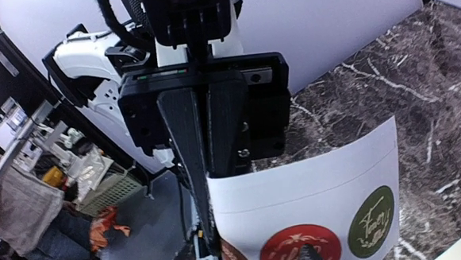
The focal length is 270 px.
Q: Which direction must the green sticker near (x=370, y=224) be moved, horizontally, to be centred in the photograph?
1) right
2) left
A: 2)
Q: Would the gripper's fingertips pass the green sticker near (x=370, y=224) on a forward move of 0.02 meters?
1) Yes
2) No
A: 1)
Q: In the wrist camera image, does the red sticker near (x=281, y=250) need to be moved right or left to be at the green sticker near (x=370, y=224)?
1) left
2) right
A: 2)
